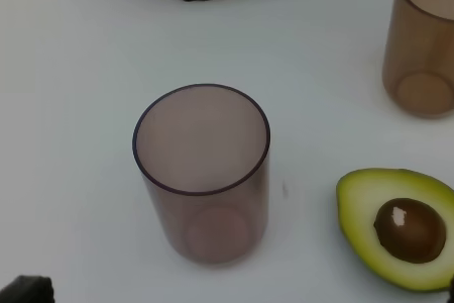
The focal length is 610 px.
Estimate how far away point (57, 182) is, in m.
0.426
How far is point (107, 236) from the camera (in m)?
0.400
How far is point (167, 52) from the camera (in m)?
0.491
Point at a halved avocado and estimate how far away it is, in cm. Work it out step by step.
Pixel: (410, 226)
Edge pixels: (411, 172), (411, 289)
Size in the image = 289 − 172 = 117 px
Real size ≈ 7.1 cm
Depth = focal length × real size / size in the image = 610 × 7.1 / 117 = 37.0 cm
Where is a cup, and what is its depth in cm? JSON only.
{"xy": [201, 171], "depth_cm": 39.5}
